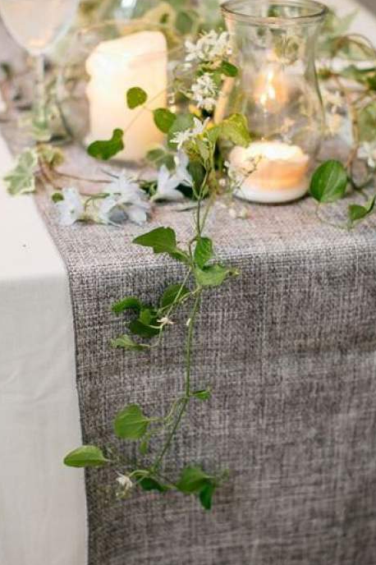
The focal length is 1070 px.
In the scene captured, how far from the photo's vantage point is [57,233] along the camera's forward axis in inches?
37.8

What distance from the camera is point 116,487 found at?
1.01 m

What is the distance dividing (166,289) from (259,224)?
123 millimetres

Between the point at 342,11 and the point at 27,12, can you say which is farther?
the point at 342,11

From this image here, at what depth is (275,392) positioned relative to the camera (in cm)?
101

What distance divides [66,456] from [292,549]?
29 cm

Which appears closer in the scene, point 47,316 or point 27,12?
point 47,316

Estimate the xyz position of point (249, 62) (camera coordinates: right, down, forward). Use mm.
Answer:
(59, -210, 1018)

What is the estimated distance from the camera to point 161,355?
0.97 meters

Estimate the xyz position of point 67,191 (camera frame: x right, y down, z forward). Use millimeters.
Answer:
(-110, -83, 974)

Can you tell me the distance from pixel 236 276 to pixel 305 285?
2.6 inches

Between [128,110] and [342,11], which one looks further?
[342,11]

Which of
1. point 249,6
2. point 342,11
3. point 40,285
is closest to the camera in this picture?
point 40,285

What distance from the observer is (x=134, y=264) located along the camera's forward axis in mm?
917

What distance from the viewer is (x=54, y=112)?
1156 millimetres

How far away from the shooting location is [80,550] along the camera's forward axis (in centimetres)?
102

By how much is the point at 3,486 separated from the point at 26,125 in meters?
0.41

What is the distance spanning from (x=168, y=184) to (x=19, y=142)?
24 cm

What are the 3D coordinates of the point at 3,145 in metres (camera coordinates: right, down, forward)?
(-0.20, -0.15, 1.15)

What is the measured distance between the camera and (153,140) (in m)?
1.10

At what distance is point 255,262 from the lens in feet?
3.09

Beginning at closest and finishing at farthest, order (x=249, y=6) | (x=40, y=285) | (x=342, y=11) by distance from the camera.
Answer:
(x=40, y=285)
(x=249, y=6)
(x=342, y=11)

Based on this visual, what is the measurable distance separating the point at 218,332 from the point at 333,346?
0.38 feet
